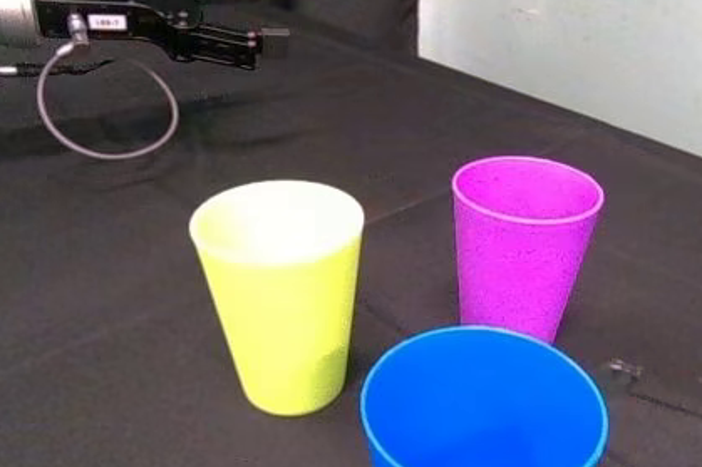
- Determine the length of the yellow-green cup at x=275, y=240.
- Approx. 9.5 centimetres
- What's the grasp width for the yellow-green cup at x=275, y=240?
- Approx. 5.1 centimetres
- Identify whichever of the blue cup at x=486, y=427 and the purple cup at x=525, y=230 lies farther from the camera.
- The purple cup
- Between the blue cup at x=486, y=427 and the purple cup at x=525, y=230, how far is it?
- Approx. 8.1 centimetres
